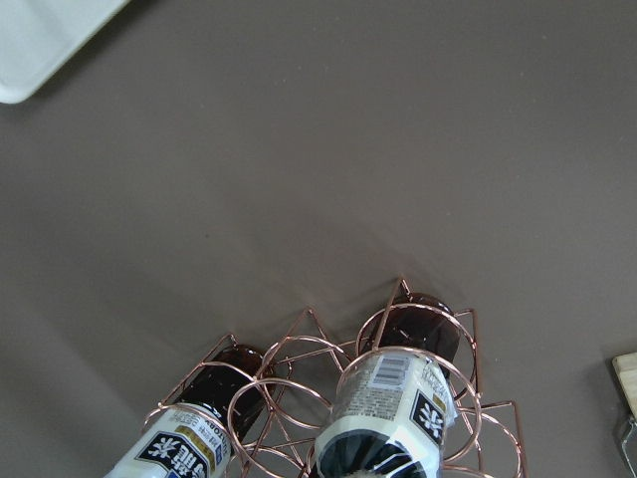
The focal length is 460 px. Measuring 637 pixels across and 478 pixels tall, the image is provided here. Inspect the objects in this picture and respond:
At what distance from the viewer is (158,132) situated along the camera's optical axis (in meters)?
0.354

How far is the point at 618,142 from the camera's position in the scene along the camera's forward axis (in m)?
0.293

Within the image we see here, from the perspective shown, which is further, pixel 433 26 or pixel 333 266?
pixel 333 266

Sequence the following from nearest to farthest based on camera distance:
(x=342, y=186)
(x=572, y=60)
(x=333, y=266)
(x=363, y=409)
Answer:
1. (x=363, y=409)
2. (x=572, y=60)
3. (x=342, y=186)
4. (x=333, y=266)

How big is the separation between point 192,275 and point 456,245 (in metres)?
0.229

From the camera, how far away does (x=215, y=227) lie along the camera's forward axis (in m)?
0.385

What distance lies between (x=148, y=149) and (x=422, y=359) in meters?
0.258

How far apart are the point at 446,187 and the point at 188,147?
196 mm

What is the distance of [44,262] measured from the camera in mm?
443

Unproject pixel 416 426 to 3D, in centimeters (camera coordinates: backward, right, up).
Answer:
(-21.6, 4.5, -8.9)

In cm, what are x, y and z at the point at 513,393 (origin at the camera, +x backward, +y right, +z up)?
(-40.4, 17.0, -13.7)

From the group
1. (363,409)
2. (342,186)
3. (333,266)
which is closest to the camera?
(363,409)

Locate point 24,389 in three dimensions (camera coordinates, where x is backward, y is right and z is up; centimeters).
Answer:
(-54.8, -35.3, -18.2)

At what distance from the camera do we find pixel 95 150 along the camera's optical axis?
37.3 centimetres

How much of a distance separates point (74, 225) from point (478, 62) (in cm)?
35.8

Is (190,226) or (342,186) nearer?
(342,186)

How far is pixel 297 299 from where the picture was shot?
0.403 metres

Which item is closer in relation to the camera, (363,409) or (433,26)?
(363,409)

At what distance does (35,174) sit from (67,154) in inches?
1.68

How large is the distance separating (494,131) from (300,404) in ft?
1.043

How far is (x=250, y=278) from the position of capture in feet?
1.320

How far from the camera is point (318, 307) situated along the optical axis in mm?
402

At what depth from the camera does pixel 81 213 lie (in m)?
0.406
